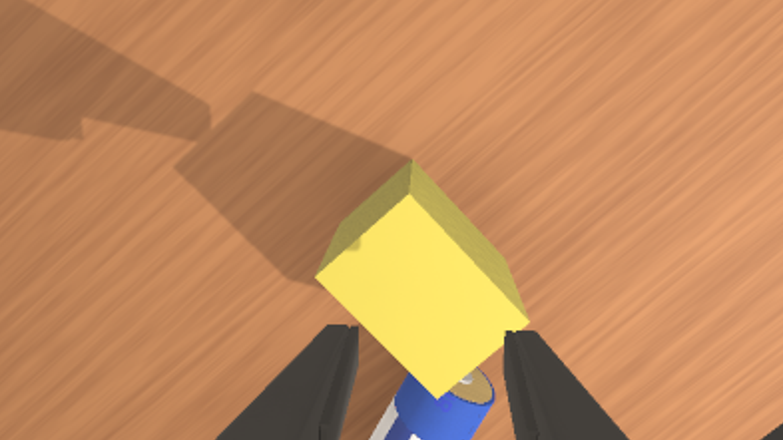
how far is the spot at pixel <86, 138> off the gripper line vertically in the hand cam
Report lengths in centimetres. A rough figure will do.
Target offset 4 cm up.
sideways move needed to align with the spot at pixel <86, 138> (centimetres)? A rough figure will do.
13 cm left or so.
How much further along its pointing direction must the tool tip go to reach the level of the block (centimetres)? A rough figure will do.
Looks like 4 cm.
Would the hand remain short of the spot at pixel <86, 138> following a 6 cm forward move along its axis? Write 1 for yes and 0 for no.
1
